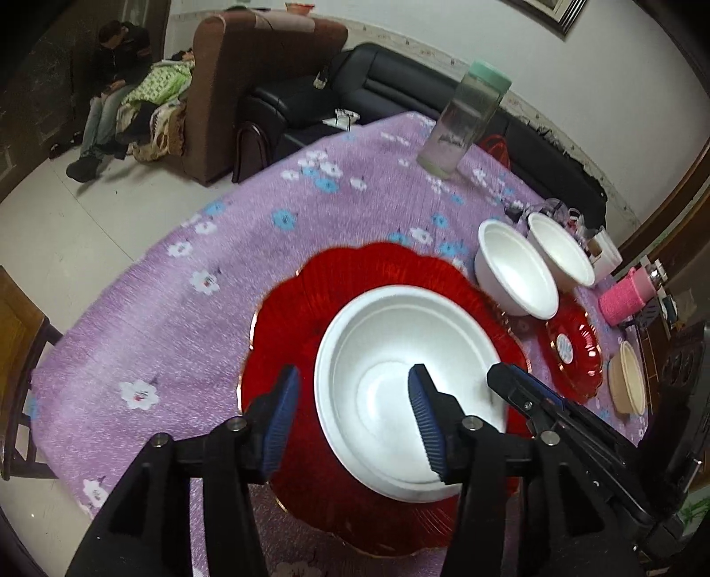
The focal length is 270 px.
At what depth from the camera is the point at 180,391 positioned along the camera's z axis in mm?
132

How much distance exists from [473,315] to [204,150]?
135.1 cm

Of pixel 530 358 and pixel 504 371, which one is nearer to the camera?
pixel 504 371

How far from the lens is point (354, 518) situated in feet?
0.321

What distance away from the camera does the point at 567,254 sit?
365 mm

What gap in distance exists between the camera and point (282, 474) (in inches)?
3.99

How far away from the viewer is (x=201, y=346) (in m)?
0.152

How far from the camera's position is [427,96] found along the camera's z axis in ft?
3.650

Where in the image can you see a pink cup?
(626, 297)

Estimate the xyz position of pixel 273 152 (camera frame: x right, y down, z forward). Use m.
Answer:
(-0.374, -0.672, 1.080)

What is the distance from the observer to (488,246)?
29.2 centimetres

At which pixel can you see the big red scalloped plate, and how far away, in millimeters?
(311, 301), 162 millimeters

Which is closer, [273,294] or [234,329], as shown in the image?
[273,294]

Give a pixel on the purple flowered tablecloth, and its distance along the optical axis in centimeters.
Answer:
[177,310], 15.6 centimeters

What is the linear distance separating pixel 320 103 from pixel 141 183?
3.556ft

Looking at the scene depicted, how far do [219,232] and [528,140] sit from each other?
1573mm

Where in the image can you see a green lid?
(490, 76)

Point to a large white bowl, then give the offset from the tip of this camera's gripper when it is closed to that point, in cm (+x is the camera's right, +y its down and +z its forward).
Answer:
[390,355], offset (2.4, 0.3, 4.8)

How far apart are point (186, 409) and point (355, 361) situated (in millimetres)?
108

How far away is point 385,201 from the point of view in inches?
11.83

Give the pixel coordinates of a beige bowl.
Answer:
(628, 384)

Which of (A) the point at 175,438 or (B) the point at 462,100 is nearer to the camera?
(A) the point at 175,438

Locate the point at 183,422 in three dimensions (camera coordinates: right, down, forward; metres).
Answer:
(-0.100, 0.072, 0.123)
